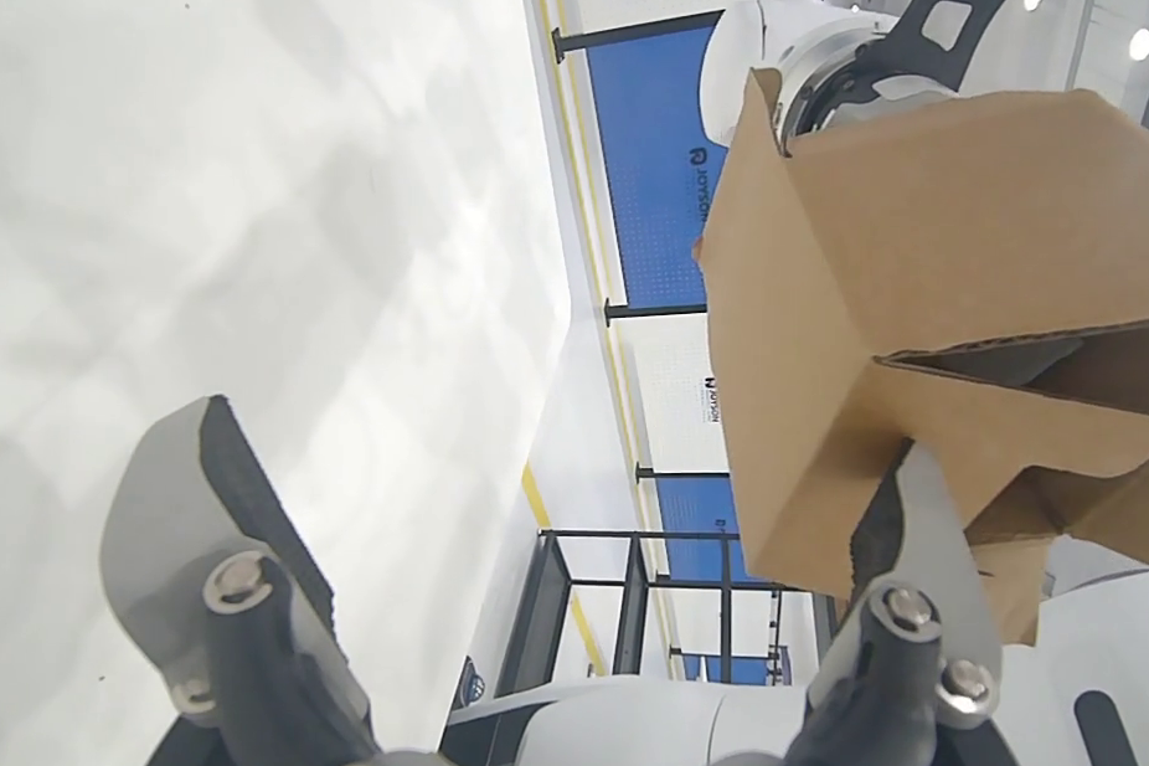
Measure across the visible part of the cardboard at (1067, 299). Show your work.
Real size ≈ 11.1 cm
Opposite edges: (1051, 539), (1081, 92)
Size in pixels = √((1081 − 1051)² + (539 − 92)²) = 448 px
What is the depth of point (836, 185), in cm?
13.7
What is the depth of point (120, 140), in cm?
16.7
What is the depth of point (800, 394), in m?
0.134
